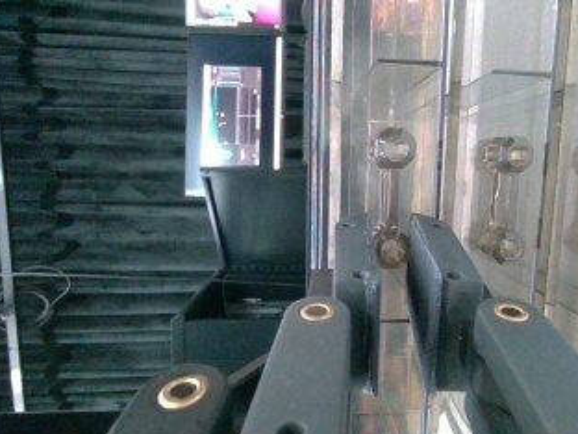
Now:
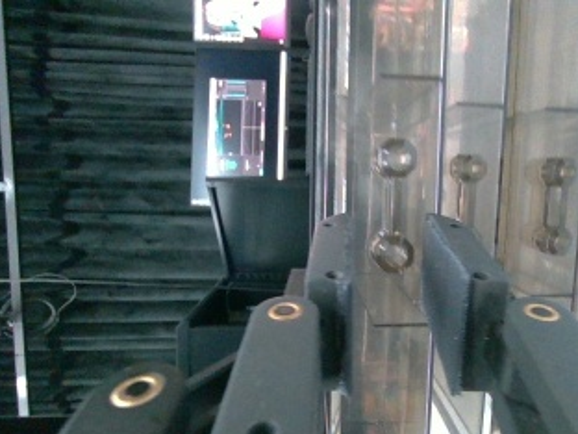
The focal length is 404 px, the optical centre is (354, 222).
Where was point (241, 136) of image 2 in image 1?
[236, 124]
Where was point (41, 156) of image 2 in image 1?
[31, 146]
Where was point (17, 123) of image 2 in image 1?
[5, 111]
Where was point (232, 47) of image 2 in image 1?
[226, 32]
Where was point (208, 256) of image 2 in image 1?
[203, 248]
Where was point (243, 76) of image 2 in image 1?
[238, 63]
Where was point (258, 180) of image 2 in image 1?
[254, 170]
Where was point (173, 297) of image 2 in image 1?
[168, 289]
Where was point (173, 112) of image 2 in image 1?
[166, 100]
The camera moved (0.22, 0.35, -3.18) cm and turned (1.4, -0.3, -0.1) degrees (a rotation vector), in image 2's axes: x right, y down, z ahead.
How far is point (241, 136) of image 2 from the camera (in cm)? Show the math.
Match in image 1: (236, 124)
Lens distortion: small
Corrected for the turn = (236, 124) rotated by (-1.4, 0.3, 0.1) degrees = (239, 134)
Shift in x = 239 − 241 = -2 px, too small to triangulate
Depth by eye ≈ 158.2 cm
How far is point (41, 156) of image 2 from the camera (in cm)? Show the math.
Match in image 1: (31, 146)
Lens distortion: small
Corrected for the turn = (31, 146) rotated by (-1.4, 0.3, 0.1) degrees = (36, 156)
Shift in x = 36 − 41 = -5 px, too small to triangulate
Depth by eye ≈ 176.9 cm
